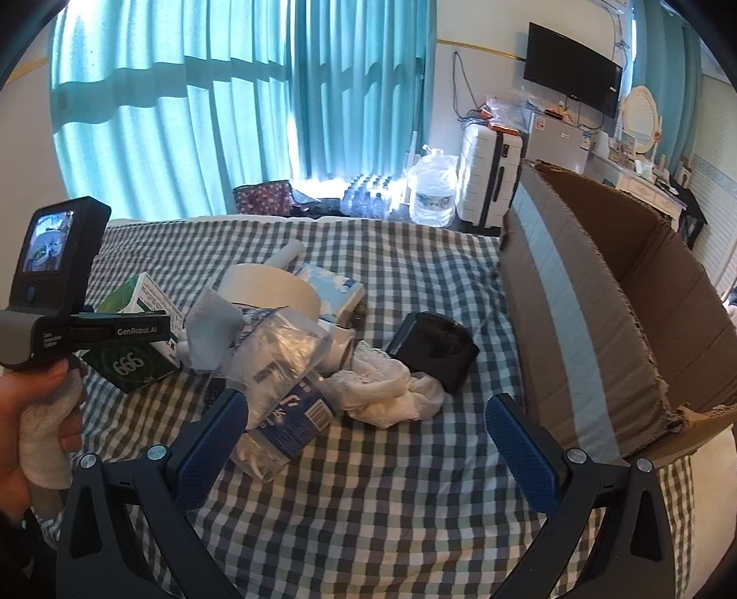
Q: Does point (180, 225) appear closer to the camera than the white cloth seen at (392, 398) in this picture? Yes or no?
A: No
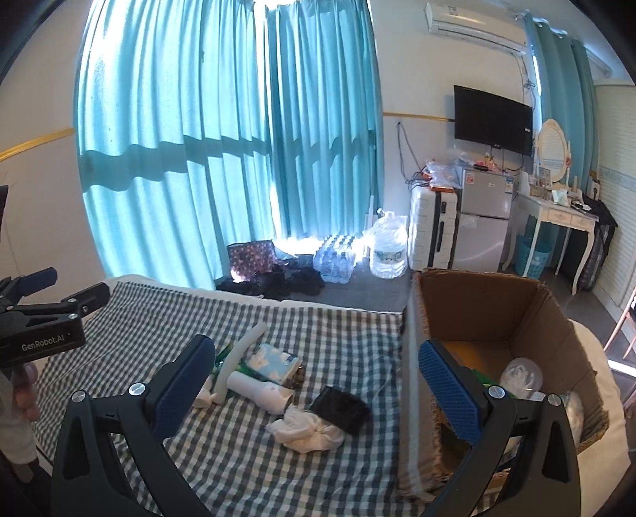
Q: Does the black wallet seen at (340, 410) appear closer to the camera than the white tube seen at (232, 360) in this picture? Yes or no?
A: Yes
